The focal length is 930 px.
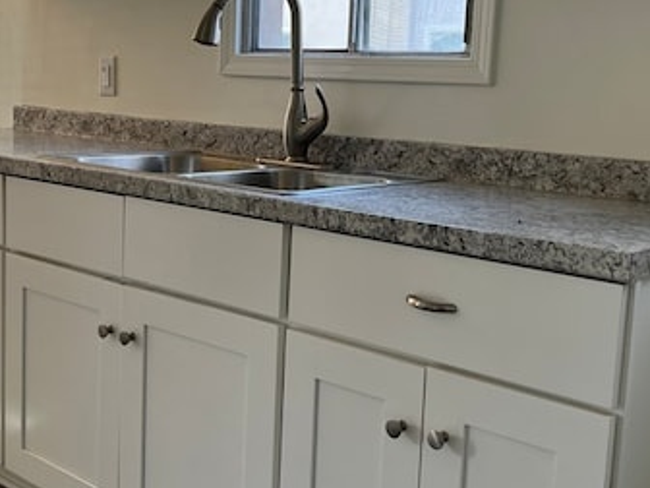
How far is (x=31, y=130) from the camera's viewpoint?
303 centimetres

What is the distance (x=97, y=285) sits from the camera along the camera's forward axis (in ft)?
6.25

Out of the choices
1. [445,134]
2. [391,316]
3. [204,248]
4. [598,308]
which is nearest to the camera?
[598,308]

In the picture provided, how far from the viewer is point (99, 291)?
1.90 m

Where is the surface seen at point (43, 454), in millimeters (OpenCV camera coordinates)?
(-638, 475, 2110)

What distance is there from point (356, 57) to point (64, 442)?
1.10 m

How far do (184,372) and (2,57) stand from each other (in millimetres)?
1864

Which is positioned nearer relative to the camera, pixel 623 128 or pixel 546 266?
pixel 546 266

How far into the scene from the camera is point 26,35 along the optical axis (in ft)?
10.0

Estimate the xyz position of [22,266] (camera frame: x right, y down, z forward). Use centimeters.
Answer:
(-68, 5, 208)

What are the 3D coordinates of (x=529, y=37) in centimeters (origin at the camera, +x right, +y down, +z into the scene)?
(41, -42, 189)

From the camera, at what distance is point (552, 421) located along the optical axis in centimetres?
128

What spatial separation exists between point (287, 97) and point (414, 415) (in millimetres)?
1131

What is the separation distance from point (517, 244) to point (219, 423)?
0.71 meters

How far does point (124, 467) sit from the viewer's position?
75.0 inches

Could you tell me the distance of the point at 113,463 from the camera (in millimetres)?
1934

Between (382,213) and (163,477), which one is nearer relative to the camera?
(382,213)

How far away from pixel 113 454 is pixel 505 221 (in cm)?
100

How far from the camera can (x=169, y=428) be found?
180 cm

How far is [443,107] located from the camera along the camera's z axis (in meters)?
2.04

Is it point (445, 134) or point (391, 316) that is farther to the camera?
point (445, 134)

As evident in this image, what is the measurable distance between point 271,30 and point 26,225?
82 cm

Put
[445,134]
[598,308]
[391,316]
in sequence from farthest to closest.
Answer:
[445,134] → [391,316] → [598,308]
